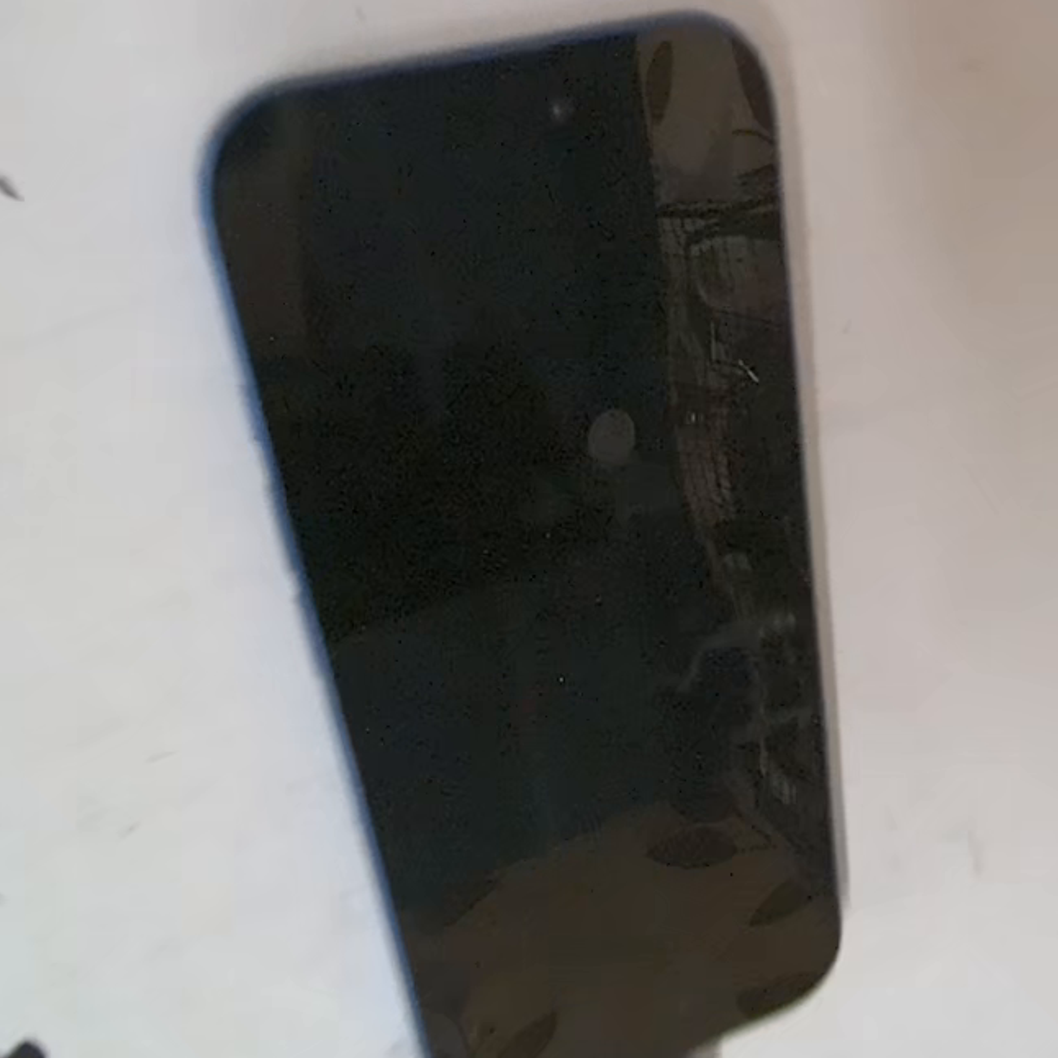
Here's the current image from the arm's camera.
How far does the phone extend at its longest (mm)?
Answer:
Roughly 146mm.
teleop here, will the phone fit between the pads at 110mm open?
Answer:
Yep.
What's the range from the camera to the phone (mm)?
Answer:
Roughly 135mm.
